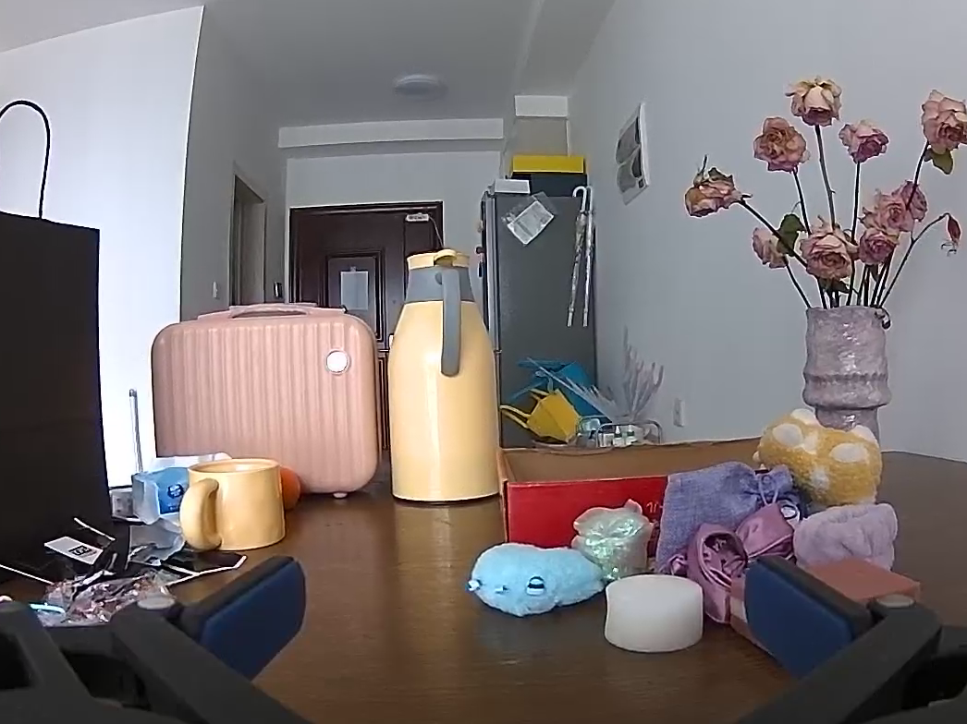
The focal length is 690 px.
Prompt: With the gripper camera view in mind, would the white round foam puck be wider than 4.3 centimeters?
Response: Yes

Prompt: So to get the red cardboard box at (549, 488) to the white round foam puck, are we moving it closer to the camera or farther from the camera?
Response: Closer

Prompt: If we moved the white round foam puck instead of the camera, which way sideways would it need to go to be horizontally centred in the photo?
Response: Left

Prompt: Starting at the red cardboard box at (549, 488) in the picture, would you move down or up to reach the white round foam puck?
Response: Down

